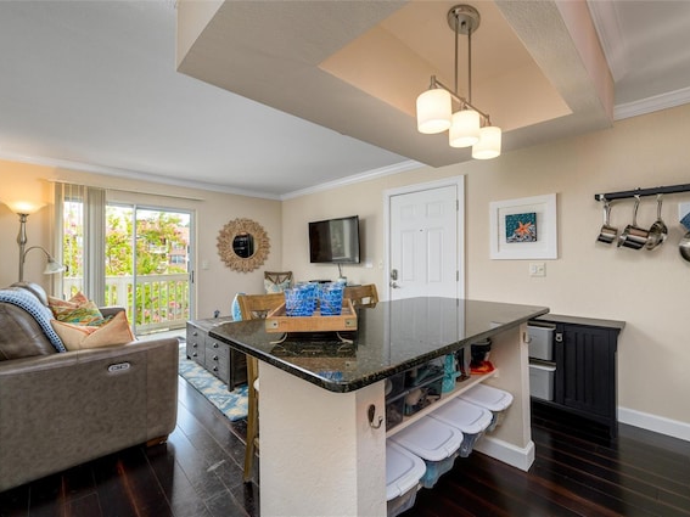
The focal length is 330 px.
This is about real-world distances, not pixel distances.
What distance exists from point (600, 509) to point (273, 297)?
191cm

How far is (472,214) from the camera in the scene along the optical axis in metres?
3.16

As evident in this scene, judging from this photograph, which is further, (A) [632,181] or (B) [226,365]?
(B) [226,365]

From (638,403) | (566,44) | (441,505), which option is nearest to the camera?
(566,44)

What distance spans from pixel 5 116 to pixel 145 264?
245cm

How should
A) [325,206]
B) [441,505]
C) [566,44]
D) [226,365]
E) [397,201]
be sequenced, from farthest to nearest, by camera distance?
1. [325,206]
2. [397,201]
3. [226,365]
4. [441,505]
5. [566,44]

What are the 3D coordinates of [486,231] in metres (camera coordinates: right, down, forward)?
(1.35, -0.26, 3.06)

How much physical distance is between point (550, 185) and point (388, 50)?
1762 millimetres

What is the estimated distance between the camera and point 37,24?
1.73m

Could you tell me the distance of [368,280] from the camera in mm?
4329

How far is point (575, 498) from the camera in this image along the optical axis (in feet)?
5.18

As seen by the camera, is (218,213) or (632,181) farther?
(218,213)

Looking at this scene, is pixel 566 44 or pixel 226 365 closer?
pixel 566 44

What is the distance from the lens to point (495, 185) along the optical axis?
2.99 meters

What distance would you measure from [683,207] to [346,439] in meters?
2.61

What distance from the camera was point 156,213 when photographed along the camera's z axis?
4.90m

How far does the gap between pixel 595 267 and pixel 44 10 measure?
364 centimetres

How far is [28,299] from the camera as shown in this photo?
6.38 ft

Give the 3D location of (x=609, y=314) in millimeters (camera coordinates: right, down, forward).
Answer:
(1976, 418, 2354)

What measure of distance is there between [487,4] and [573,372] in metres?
2.33

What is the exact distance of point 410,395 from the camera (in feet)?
4.28

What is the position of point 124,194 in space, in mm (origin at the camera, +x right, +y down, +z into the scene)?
(-2897, -853, 4506)

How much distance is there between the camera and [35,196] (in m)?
3.92
